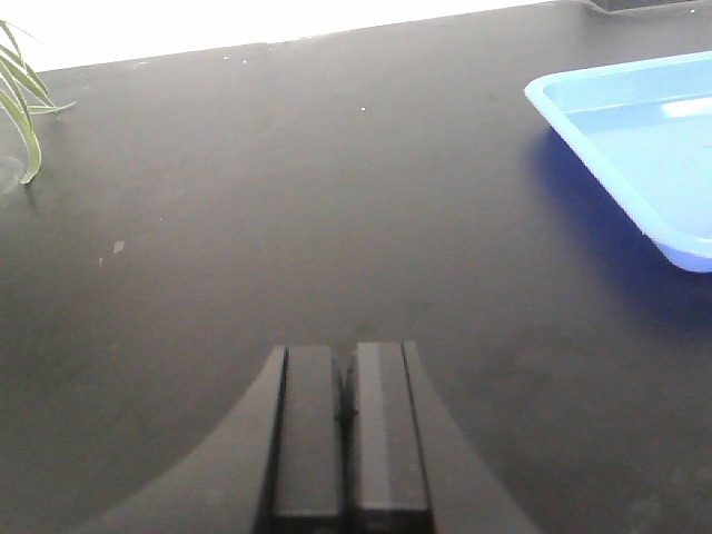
(1) When you look at this picture and think about how far things are from the camera, which would you say is nearer, point (352, 463) or point (52, 157)?
Solution: point (352, 463)
(2) In this picture, how far from the camera is point (145, 418)?
Solution: roughly 0.270 m
(3) Compute the norm of the vector from point (441, 41) to point (51, 56).
Solution: roughly 0.560 m
(4) the depth at point (709, 188)?
Solution: roughly 0.358 m
(5) Which is nearer to the camera, would you say: point (441, 41) or point (51, 56)?
Solution: point (441, 41)
(6) What's the range from the camera to point (650, 416)?
Solution: roughly 0.238 m
